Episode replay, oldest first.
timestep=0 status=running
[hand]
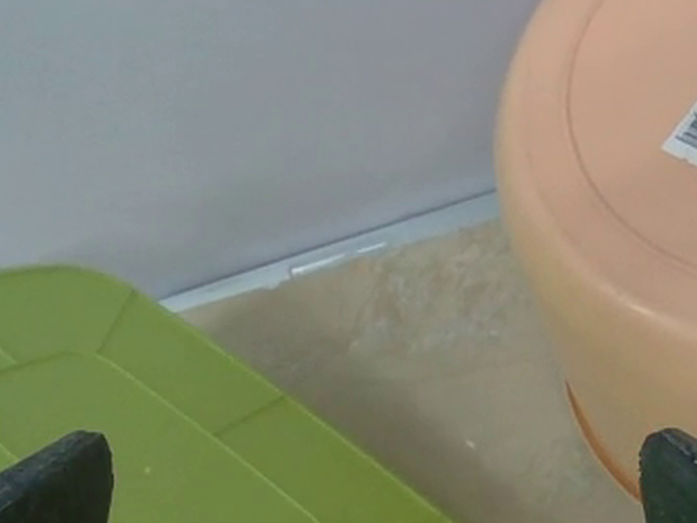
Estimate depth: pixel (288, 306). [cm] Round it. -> Judging by eye, pixel (288, 306) is 61 centimetres from the camera.
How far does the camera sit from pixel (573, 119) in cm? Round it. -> Judging by eye, pixel (573, 119) is 29 centimetres from the camera.
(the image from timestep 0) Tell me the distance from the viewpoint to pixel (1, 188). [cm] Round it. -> Relative to the camera, pixel (1, 188) sits at a depth of 55 centimetres.
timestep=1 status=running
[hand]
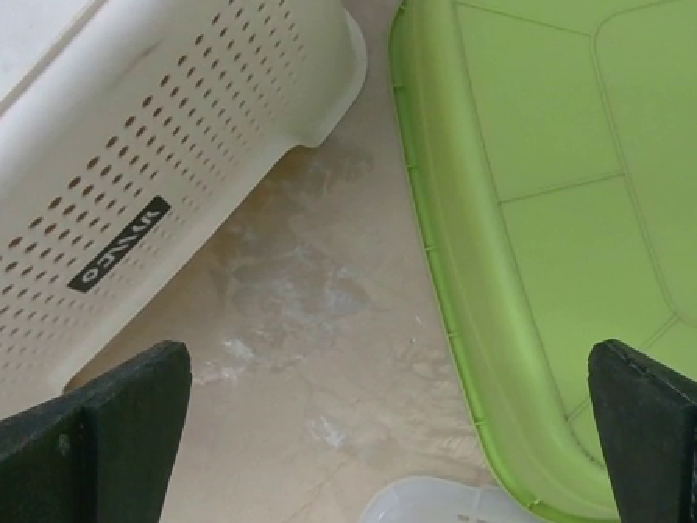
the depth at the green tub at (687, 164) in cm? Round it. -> In this image, the depth of the green tub at (687, 164) is roughly 31 centimetres.
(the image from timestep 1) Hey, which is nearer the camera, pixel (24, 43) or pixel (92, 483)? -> Of pixel (24, 43) and pixel (92, 483), the one in front from the camera's view is pixel (92, 483).
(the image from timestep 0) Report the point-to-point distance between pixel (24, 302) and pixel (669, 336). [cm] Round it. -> The estimated distance from pixel (669, 336) to pixel (24, 302) is 30 centimetres.
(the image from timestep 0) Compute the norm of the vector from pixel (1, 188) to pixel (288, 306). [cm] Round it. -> The Euclidean distance from pixel (1, 188) to pixel (288, 306) measures 19 centimetres.
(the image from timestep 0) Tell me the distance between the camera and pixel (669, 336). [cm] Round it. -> Pixel (669, 336) is at a depth of 26 centimetres.
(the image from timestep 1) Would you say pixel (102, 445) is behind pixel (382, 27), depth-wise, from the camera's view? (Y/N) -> N
